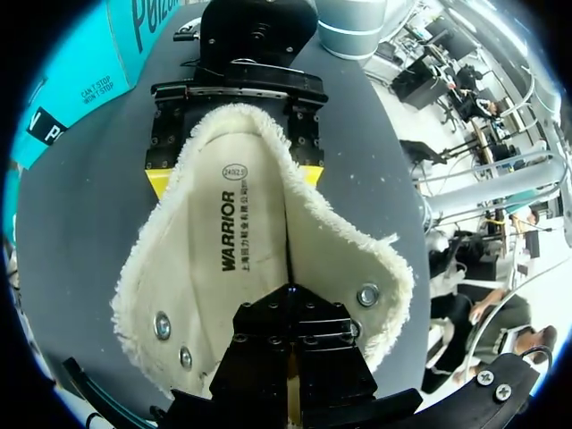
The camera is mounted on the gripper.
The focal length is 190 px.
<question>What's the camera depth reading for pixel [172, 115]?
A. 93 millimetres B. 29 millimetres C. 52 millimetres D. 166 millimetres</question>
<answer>A</answer>
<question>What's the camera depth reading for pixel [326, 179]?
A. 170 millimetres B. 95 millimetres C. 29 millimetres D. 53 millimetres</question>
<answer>A</answer>
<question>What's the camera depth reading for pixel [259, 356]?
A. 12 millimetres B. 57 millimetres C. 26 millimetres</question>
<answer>B</answer>
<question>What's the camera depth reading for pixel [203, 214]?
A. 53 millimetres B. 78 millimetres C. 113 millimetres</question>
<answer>C</answer>
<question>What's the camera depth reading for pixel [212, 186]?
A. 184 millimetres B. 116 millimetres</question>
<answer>B</answer>
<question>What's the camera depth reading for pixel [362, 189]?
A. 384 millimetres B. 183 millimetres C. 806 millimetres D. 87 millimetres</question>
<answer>B</answer>
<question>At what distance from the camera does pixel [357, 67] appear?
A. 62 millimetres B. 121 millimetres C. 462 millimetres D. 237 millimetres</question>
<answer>D</answer>
